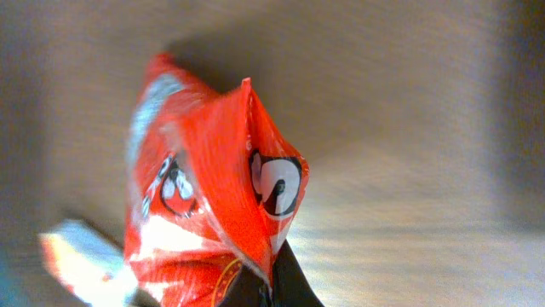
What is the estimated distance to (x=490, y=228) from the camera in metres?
0.118

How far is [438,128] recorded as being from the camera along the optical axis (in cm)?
11.4

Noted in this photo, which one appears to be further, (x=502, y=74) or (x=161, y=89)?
(x=161, y=89)

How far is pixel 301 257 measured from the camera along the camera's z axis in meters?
0.163

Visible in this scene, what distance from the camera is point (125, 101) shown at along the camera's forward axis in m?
0.180

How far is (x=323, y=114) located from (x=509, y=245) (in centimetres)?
9.8

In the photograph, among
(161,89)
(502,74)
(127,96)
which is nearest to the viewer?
(502,74)

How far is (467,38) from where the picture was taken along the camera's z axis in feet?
0.332

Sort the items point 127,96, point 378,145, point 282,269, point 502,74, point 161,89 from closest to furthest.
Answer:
point 282,269 < point 502,74 < point 378,145 < point 161,89 < point 127,96

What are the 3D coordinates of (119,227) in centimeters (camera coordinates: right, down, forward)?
(-12.7, 6.1, 22.8)

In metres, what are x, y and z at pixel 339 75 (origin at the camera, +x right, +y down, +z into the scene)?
(0.030, -0.035, 0.123)

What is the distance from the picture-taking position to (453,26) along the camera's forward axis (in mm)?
102

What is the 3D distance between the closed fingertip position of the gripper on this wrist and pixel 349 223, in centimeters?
6.3

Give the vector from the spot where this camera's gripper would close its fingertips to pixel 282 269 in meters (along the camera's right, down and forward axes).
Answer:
(0.003, -0.005, -0.025)

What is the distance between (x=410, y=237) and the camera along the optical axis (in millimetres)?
133

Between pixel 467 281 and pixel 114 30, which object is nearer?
pixel 467 281

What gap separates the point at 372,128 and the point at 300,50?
48mm

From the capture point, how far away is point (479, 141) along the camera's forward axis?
0.110m

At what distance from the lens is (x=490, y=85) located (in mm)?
103

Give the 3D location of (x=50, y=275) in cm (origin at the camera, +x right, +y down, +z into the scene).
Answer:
(-25.5, 14.0, 31.4)

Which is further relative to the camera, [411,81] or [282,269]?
[411,81]

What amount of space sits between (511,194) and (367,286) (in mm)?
82

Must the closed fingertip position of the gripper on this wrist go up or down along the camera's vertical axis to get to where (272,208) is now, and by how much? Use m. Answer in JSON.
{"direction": "up", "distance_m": 0.018}

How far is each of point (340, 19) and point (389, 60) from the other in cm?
2.7

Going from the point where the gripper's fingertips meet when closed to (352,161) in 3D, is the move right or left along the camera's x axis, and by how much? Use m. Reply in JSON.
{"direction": "right", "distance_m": 0.039}

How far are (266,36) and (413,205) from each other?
0.105 metres

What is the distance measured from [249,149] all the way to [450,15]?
0.090 metres
